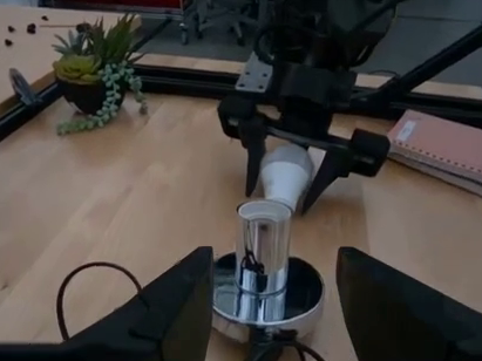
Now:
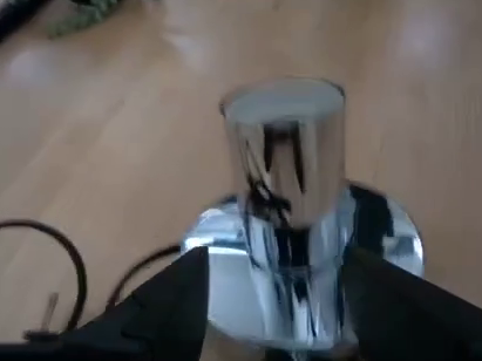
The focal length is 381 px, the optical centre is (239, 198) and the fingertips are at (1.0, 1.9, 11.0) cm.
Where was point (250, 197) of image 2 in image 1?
[244, 258]
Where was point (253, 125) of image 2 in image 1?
[252, 221]
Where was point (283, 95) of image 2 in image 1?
[265, 211]
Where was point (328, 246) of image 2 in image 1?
[279, 283]
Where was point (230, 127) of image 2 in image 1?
[240, 220]
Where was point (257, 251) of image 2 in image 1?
[245, 285]
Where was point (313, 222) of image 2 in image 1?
[274, 271]
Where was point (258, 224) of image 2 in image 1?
[247, 272]
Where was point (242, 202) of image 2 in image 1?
[240, 261]
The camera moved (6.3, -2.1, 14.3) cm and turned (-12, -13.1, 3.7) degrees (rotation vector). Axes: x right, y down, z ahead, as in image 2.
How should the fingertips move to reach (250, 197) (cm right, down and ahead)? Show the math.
Same point in image 1: (244, 258)
Lens distortion: small
With the camera's turn undone = (244, 258) rotated by (12, 13.1, -3.7) degrees = (334, 175)
Shift in x = 334 − 250 = 84 px
Pixels from centre = 334 − 239 = 95 px
Depth = (focal length × move right − pixels from centre × move ahead) ÷ shift = (381 × 6.3 − 95 × 14.3) ÷ 84 = (2400.3 − 1358.5) ÷ 84 = 1041.8 ÷ 84 = 12.4 cm
Right of the camera = (x − centre x) × depth ÷ focal length = (250 − 239) × 12.4 ÷ 381 = 0.4 cm
Down from the camera = (y − centre y) × depth ÷ focal length = (197 − 198) × 12.4 ÷ 381 = 0.0 cm
From the fingertips = (right, down, depth) − fingertips = (0.4, 0.0, 12.4) − (1.0, 1.9, 11.0) = (-0.6, -1.9, 1.4) cm
Between the fingers? no
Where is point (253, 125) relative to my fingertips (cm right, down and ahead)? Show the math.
Same point in image 1: (252, 221)
Lens distortion: small
With the camera's turn undone = (252, 221) rotated by (12, 13.1, -3.7) degrees = (341, 136)
Shift in x = 341 − 253 = 88 px
Pixels from centre = 341 − 239 = 102 px
Depth = (focal length × move right − pixels from centre × move ahead) ÷ shift = (381 × 6.3 − 102 × 14.3) ÷ 88 = (2400.3 − 1458.6) ÷ 88 = 941.7 ÷ 88 = 10.7 cm
Right of the camera = (x − centre x) × depth ÷ focal length = (253 − 239) × 10.7 ÷ 381 = 0.4 cm
Down from the camera = (y − centre y) × depth ÷ focal length = (125 − 198) × 10.7 ÷ 381 = -2.1 cm
From the fingertips = (right, down, depth) − fingertips = (0.4, -2.1, 10.7) − (1.0, 1.9, 11.0) = (-0.6, -4.0, -0.3) cm
Between the fingers? no
